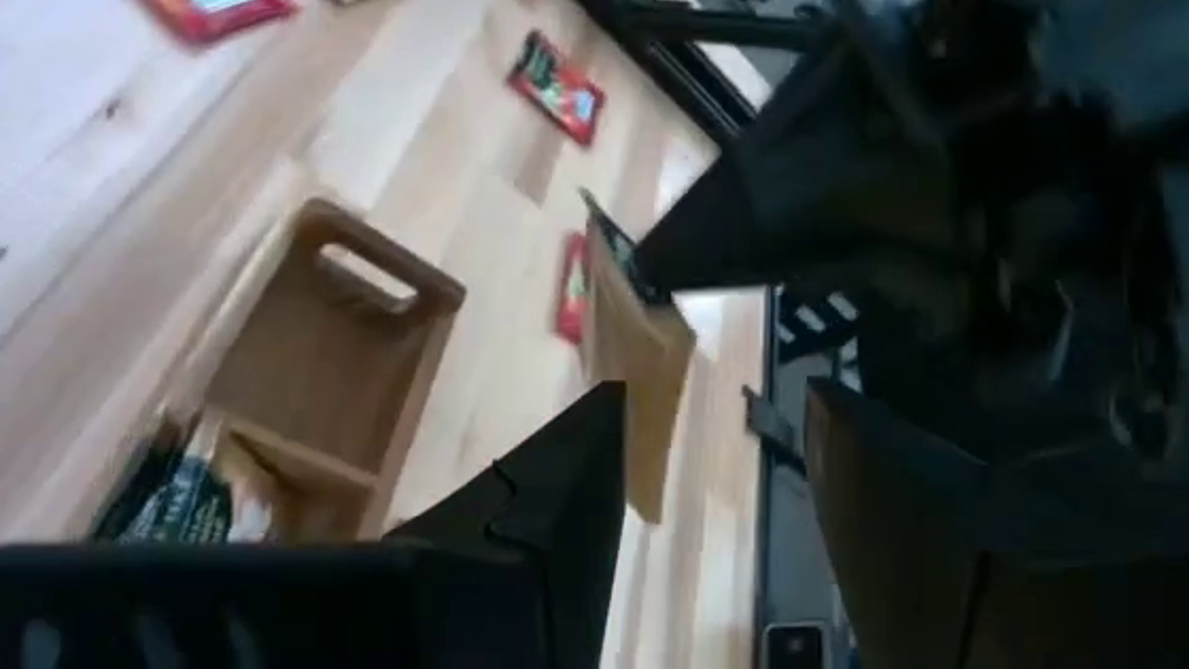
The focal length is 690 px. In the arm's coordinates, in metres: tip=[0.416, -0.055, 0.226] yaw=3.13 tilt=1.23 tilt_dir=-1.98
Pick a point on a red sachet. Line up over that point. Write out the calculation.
Red sachet: pixel (548, 77)
Where the gripper would land: (194, 646)
Error right in the image ≈ 0.068 m
Error up in the image ≈ 0.372 m
Image right, in the arm's axes = (cos(yaw), sin(yaw)) = (cos(3.13), sin(3.13)) = (-1.000, 0.012)
Image up, in the arm's axes = (-sin(yaw), cos(yaw)) = (-0.012, -1.000)
Move = error right × image right + error up × image up = 0.068 × (-1.000, 0.012) + 0.372 × (-0.012, -1.000) = (-0.072, -0.371) m
Goal = tip + move = (0.416, -0.055) + (-0.072, -0.371) = (0.344, -0.426) m
Length of the move = √((-0.072)² + (-0.371)²) = 0.378 m
Already lined up (within 0.02 m)? 0.378 ≥ 0.02, so no
